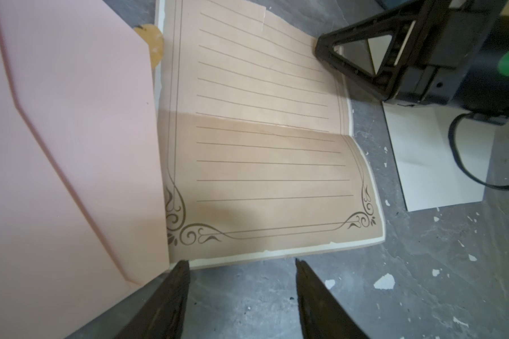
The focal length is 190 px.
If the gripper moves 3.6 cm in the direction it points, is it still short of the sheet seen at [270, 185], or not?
Yes.

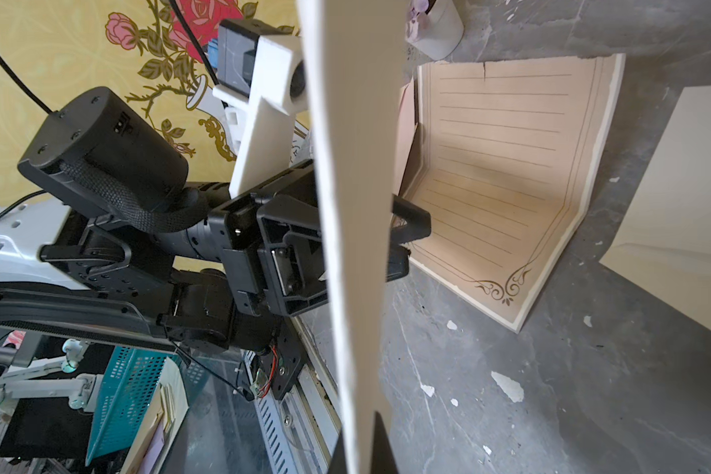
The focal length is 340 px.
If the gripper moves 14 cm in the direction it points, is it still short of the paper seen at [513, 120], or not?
Yes.

